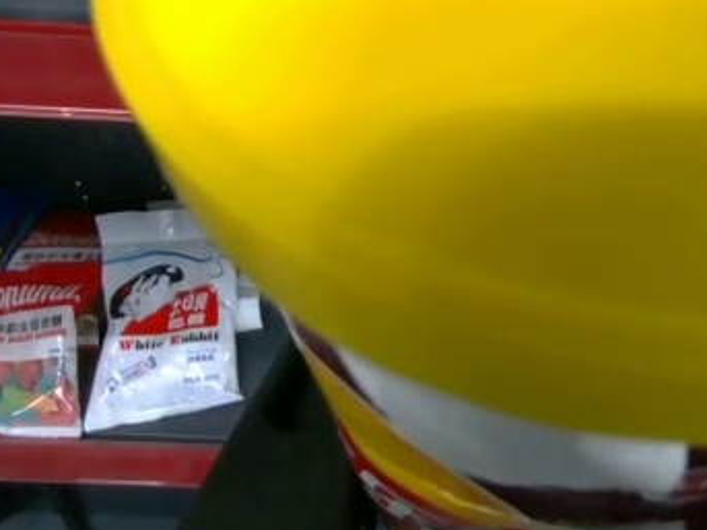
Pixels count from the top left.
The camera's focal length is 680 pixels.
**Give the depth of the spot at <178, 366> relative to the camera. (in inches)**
25.7 in

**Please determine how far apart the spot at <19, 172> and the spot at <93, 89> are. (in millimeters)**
553 mm

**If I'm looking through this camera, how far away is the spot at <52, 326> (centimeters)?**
67.7 cm

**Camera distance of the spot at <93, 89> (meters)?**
0.313 m

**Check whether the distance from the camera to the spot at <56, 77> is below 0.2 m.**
no

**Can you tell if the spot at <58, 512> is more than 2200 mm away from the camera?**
no

